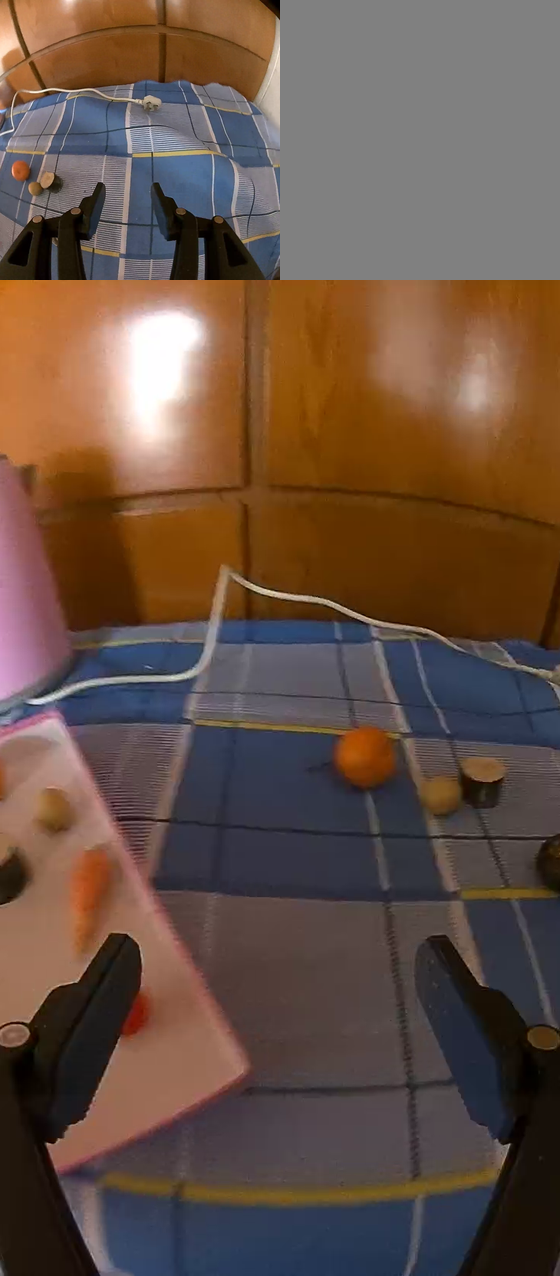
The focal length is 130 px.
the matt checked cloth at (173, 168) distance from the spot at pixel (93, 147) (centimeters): 14.2
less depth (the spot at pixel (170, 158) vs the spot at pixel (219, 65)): spot at pixel (170, 158)
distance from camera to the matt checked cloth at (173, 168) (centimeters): 19.6
